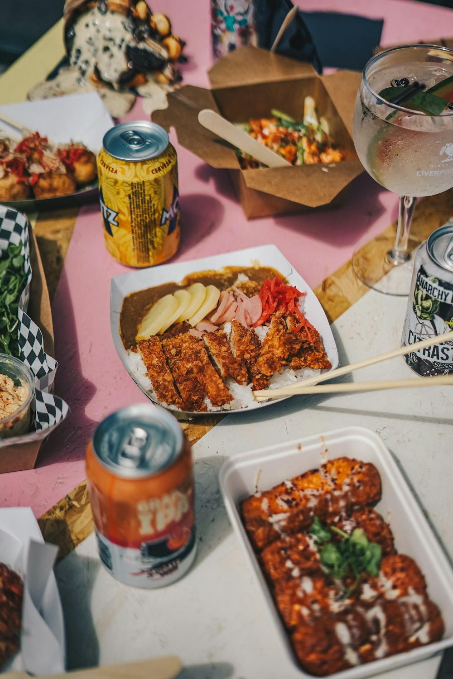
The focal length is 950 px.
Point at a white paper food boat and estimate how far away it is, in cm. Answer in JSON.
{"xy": [216, 263], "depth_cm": 77.3}
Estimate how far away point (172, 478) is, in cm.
53.3
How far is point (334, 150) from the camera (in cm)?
85.3
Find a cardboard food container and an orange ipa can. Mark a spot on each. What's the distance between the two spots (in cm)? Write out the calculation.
Cardboard food container: pixel (256, 98), depth ≈ 89.3 cm
Orange ipa can: pixel (142, 496), depth ≈ 52.9 cm
Gap in the image plane ≈ 32.4 cm
Depth gap = 89.3 - 52.9 = 36.4 cm
Straight-line distance = √(gap in the image plane² + depth gap²) = √(32.4² + 36.4²) = 48.7 cm
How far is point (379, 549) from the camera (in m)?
0.591
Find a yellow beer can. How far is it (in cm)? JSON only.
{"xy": [139, 193], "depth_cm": 72.3}
